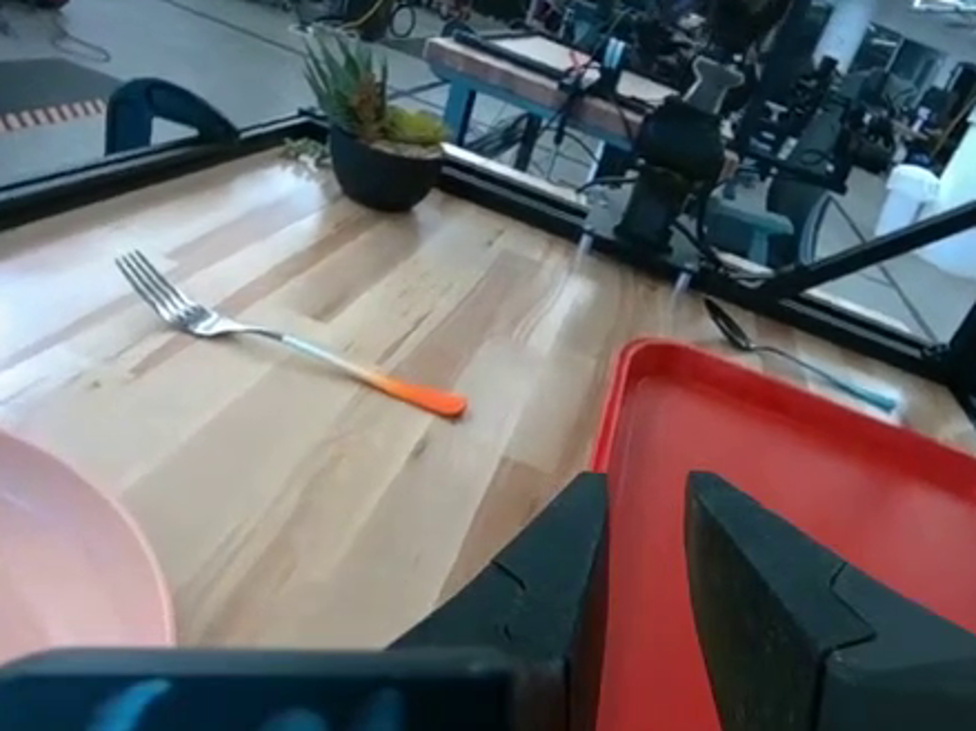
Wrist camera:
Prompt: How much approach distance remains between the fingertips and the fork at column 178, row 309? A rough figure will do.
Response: about 30 centimeters

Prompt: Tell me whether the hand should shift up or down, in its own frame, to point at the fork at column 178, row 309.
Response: down

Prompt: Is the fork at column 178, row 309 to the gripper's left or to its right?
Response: left

